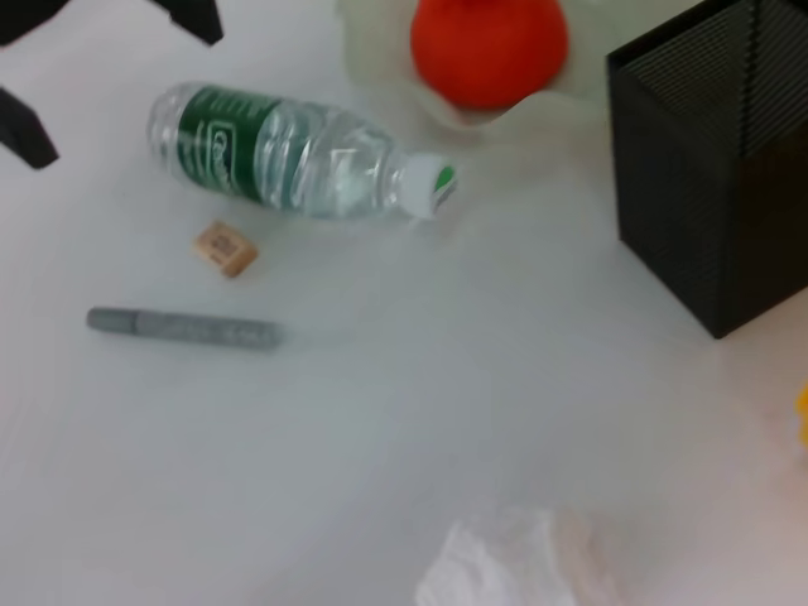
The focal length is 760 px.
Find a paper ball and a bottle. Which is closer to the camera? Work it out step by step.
Paper ball: pixel (505, 562), depth ~ 30.0 cm
Bottle: pixel (284, 150), depth ~ 38.5 cm
Depths: 30.0 < 38.5
Closer to the camera: paper ball
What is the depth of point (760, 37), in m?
0.30
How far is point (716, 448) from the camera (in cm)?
30.4
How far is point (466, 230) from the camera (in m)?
0.40
